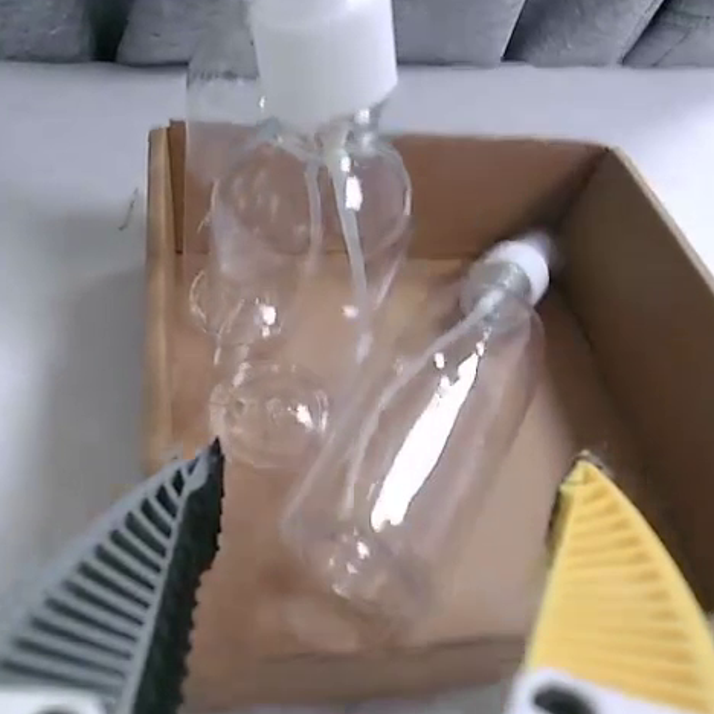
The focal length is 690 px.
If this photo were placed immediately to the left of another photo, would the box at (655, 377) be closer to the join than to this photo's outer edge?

yes

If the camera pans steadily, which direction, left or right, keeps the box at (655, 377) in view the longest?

right

